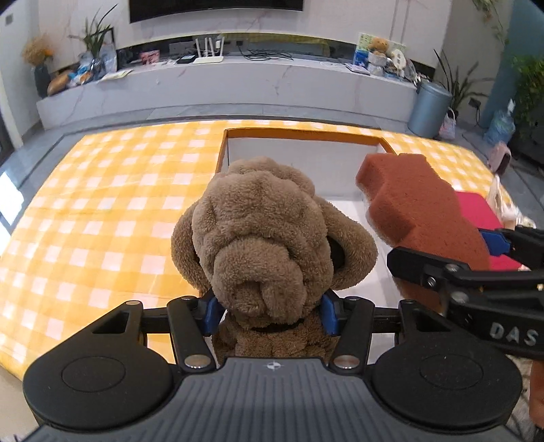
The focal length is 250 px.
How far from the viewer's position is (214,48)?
139.5 cm

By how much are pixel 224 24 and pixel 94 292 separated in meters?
1.819

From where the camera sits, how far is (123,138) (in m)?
0.504

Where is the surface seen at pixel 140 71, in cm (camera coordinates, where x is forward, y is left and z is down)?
(131.7, 90.4, -105.9)

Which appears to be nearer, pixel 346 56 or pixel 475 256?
pixel 475 256

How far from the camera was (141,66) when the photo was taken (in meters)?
1.409

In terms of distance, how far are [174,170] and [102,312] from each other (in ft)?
0.902

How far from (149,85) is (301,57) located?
108.3cm

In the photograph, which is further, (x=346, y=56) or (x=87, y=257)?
(x=346, y=56)

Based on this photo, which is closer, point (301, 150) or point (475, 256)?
point (475, 256)

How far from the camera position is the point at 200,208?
108mm

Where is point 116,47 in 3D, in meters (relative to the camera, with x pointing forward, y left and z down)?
(1.303, 1.211, -1.388)

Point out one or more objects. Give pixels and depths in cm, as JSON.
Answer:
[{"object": "orange-rimmed box", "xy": [307, 134], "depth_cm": 30.8}, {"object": "yellow checked cloth", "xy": [101, 211], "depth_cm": 35.4}, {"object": "brown plush dog", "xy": [268, 238], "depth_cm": 10.8}]

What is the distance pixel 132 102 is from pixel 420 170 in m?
1.934

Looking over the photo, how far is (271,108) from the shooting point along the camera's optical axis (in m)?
1.548

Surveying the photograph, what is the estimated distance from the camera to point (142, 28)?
1.234 meters

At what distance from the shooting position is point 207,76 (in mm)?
1406

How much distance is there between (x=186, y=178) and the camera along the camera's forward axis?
41.2 cm
